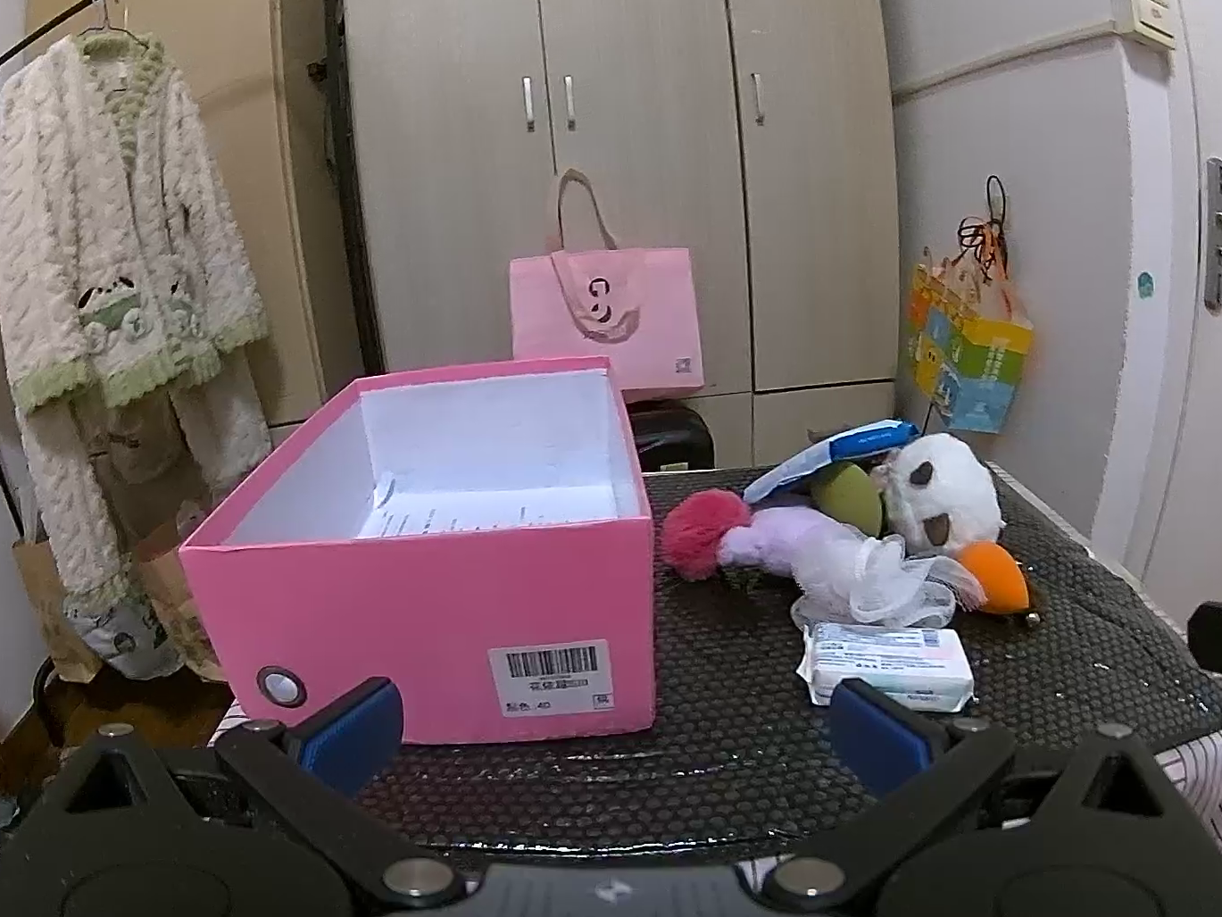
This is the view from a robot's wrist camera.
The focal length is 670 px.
Placing a thin print of this photo face down on a lightbox and looking down through the paper, which side would the orange sponge appear on: left or right?

left

Which side edge of the image, right or left, would the white panda plush reach first if pushed sideways along the shortest route out?

right

Nudging the white panda plush so it sits nearer the image's vertical centre line means moving it which way, left or right?

left

If the pink pompom stays put and the orange sponge is nudged so they separate, which way is the orange sponge nudged, left or right, as the camera sees it?

right

